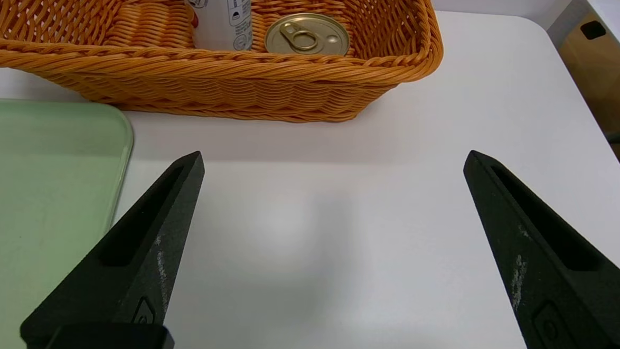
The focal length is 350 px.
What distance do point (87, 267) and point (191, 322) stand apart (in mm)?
151

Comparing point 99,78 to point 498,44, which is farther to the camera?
point 498,44

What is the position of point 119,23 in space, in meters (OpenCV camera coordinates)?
(-0.177, -0.140, 0.316)

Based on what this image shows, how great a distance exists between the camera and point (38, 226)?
22.7 centimetres

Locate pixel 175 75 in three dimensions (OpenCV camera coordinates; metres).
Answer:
(-0.080, -0.059, 0.203)

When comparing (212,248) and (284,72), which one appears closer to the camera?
(284,72)

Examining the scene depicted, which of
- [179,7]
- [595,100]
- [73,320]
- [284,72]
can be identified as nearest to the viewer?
[73,320]

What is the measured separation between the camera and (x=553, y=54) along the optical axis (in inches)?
15.07

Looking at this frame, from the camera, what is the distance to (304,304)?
22.0 centimetres

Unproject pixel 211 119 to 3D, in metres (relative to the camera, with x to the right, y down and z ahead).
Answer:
(-0.085, -0.048, 0.296)

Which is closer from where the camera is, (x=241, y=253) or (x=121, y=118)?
(x=241, y=253)

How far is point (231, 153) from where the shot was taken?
0.278m

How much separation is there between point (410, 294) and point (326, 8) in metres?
0.278

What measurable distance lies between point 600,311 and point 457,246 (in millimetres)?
194

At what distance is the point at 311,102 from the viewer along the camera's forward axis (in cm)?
26.0

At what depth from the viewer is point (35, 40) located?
237 mm

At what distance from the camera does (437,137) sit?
0.310 meters

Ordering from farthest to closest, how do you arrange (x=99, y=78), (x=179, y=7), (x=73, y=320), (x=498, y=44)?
1. (x=498, y=44)
2. (x=179, y=7)
3. (x=99, y=78)
4. (x=73, y=320)

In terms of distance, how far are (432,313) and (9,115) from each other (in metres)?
0.356

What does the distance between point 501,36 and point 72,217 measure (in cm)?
45.2

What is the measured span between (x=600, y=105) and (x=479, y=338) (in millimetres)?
1730

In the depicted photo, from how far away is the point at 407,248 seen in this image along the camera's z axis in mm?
248

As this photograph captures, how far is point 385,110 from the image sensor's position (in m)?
0.321
